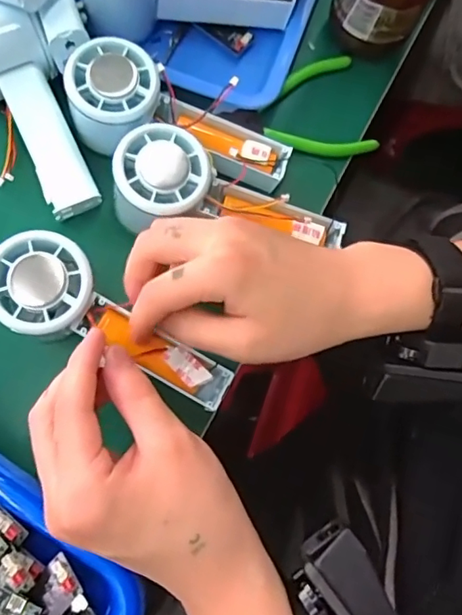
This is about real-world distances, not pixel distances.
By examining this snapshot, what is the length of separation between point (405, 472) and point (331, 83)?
286 millimetres

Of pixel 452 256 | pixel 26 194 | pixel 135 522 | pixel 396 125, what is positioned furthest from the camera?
pixel 396 125

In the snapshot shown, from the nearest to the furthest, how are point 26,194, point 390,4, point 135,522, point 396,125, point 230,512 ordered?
point 135,522, point 230,512, point 390,4, point 26,194, point 396,125

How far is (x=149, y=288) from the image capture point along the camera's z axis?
0.273 meters

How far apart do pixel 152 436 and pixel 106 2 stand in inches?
11.48

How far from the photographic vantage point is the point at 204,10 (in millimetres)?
363

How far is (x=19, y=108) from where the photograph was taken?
0.325 meters

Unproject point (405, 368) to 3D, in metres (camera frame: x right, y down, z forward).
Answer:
(0.096, 0.033, 0.302)

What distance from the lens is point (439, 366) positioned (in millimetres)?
302

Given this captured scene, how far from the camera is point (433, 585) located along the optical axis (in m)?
0.339

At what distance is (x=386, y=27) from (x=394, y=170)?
616 mm

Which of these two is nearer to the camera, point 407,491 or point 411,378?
point 411,378

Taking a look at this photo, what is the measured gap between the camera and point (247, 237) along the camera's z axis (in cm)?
26.9

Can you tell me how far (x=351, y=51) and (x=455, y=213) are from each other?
162 mm

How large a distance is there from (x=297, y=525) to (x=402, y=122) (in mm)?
735

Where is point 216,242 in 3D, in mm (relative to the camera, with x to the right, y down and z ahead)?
(-8, -33, 265)

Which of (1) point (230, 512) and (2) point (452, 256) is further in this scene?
(2) point (452, 256)

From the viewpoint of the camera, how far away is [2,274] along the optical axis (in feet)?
0.920

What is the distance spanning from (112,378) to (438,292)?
0.178 m

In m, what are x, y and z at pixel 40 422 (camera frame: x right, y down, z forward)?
(-0.090, 0.054, 0.245)

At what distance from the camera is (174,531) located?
0.753ft

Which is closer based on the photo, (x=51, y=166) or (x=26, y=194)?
(x=51, y=166)

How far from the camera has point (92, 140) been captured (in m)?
0.353
